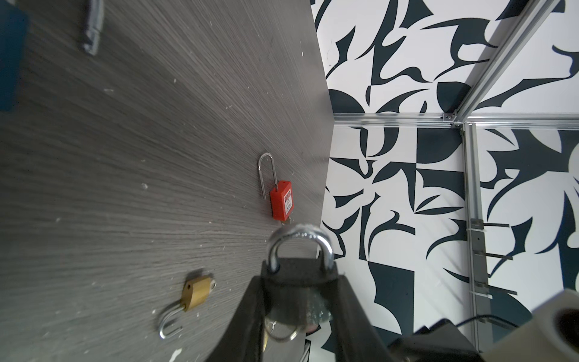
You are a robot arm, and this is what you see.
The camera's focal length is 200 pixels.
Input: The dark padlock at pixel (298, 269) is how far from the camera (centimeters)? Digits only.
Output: 8.6
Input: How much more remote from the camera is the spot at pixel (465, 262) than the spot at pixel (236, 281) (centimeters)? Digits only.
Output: 34.4
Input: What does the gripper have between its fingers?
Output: a dark padlock with a silver shackle
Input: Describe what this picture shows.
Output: A gripper holds a padlock over a dark wood-grain surface where other padlocks lie, with boldly patterned panels behind.
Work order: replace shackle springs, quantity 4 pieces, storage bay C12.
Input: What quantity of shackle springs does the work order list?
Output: 4 pieces
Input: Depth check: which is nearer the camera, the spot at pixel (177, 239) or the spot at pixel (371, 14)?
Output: spot at pixel (177, 239)
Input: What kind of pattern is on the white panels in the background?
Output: dark, curved abstract shapes
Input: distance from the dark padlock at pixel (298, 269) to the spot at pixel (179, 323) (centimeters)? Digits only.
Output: 14.5
